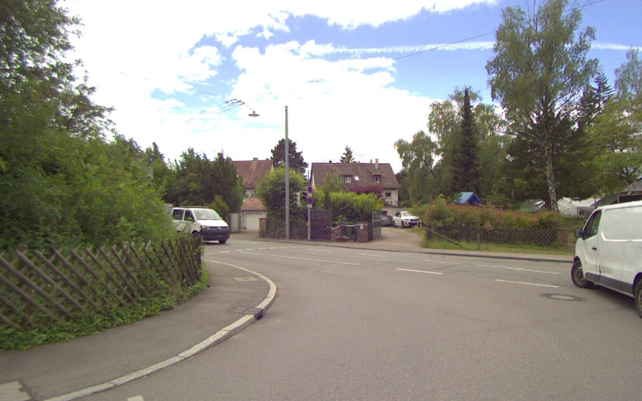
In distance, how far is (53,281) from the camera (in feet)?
17.2

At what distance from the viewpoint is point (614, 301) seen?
306 inches

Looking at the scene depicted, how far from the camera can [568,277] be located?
1087 cm

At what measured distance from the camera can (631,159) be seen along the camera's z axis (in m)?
32.5

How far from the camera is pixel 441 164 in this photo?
48.5m

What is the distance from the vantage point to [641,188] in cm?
3222

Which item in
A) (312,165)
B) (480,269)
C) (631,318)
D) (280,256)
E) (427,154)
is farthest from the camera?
(312,165)

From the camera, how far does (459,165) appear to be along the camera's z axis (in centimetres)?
4615

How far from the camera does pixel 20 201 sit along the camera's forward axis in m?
5.91

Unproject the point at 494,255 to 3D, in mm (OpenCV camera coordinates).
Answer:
(7789, 2376, 18161)

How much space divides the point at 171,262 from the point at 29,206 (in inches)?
90.6

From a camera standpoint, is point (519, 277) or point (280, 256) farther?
point (280, 256)

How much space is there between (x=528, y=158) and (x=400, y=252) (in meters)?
22.0

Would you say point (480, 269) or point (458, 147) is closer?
point (480, 269)

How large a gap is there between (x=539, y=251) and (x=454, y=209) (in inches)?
219

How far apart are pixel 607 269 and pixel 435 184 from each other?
46459mm

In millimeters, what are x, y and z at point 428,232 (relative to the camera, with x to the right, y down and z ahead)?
(6382, 1836, 23922)

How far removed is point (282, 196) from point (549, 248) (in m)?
16.3

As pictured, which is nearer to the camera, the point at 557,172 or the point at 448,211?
the point at 448,211

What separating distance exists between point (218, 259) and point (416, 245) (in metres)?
11.6

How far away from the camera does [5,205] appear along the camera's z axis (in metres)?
5.70

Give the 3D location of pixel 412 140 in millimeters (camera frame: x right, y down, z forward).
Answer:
(10939, -6881, 49095)

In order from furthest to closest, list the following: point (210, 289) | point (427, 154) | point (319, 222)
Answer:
1. point (427, 154)
2. point (319, 222)
3. point (210, 289)
